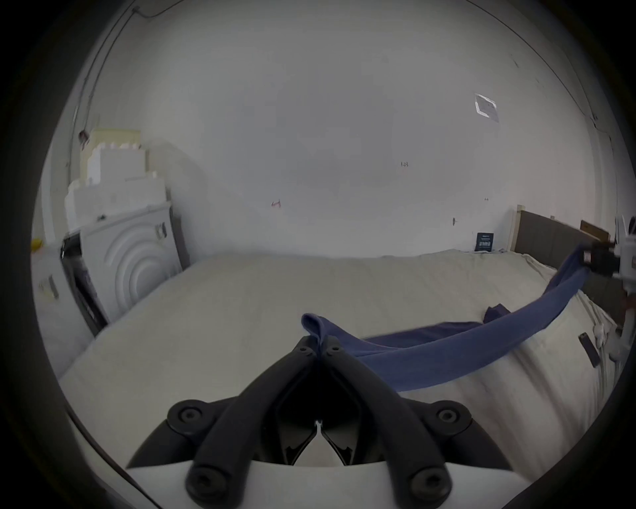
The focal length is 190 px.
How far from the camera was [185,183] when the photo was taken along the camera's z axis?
2.828ft

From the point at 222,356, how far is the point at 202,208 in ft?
2.882

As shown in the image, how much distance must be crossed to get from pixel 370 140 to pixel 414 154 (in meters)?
0.238

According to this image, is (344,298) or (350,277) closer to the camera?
(344,298)

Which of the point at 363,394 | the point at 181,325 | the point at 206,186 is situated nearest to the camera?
the point at 363,394

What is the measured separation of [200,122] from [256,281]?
938 mm

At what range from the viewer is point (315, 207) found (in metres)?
0.902

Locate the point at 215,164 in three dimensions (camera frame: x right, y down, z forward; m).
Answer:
(-0.546, -0.480, 0.831)

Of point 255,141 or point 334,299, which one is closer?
point 334,299

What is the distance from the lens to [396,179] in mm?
836

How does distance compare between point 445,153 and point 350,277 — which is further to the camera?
point 445,153

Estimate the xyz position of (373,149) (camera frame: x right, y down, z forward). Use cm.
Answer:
(26.4, -50.8, 79.0)

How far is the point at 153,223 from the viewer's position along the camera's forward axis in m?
0.679

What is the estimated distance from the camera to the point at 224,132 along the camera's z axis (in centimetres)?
76.5

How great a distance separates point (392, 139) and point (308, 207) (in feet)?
1.797

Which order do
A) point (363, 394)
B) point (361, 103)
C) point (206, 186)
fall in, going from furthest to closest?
point (206, 186) > point (361, 103) > point (363, 394)

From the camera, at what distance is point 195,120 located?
2.387 feet

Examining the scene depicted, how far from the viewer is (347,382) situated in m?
0.065

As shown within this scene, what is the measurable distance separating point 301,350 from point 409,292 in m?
0.569

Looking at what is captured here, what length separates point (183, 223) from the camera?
0.946 meters

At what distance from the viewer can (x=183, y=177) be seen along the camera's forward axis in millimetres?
849

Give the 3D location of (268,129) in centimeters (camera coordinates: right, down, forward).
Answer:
(-24.1, -61.2, 76.7)

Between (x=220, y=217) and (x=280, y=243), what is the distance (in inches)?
14.65
